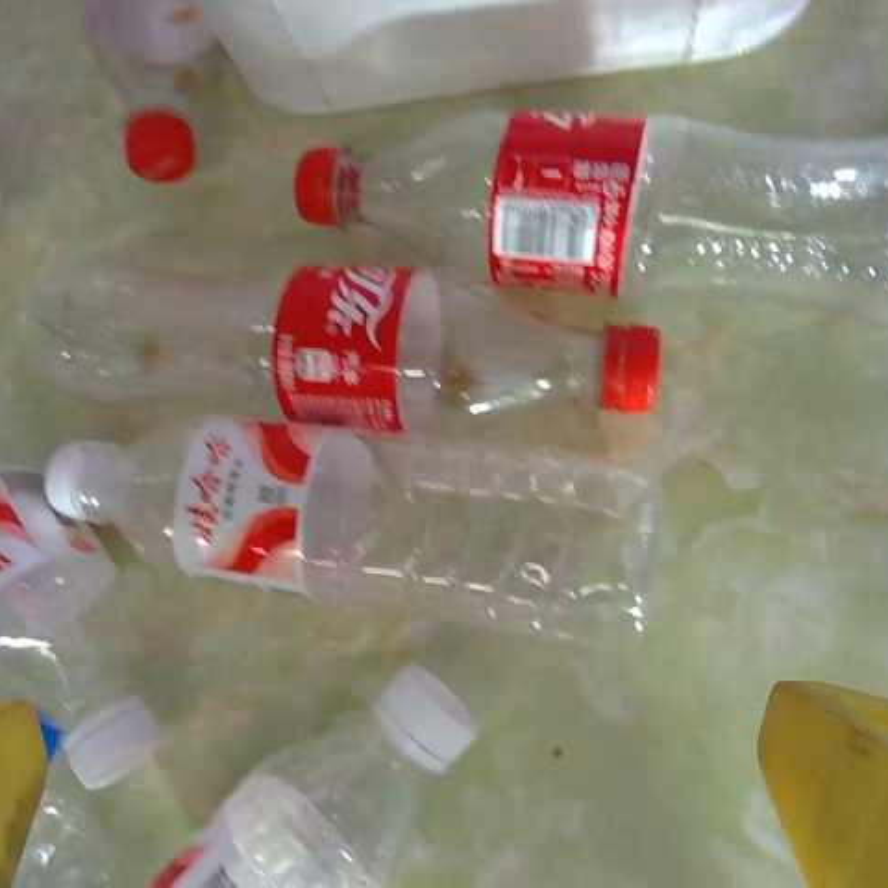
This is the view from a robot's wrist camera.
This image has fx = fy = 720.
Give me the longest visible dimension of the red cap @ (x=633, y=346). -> Around 1.1 inches
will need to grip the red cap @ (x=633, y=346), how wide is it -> Around 0.7 inches
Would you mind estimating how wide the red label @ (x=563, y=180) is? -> Around 1.8 inches
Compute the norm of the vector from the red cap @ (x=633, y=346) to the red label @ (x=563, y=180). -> Around 2.3 inches
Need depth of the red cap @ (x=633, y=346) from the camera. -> Around 9.2 inches
